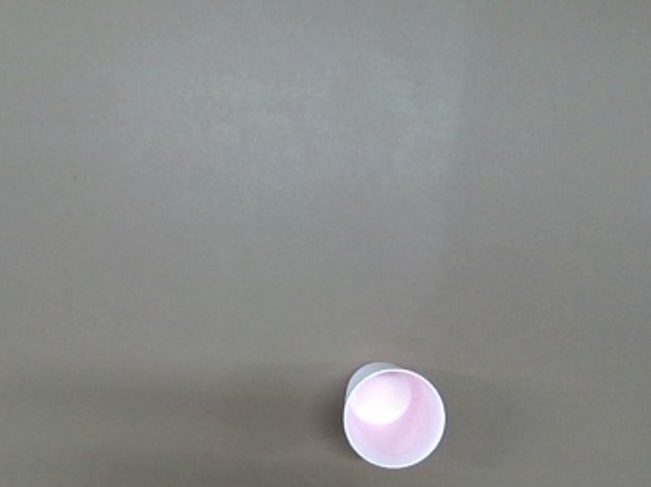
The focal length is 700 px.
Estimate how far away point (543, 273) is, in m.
0.594
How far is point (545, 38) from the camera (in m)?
0.573
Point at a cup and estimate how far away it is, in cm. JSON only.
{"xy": [394, 419], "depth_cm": 60.9}
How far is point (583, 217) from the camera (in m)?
0.589
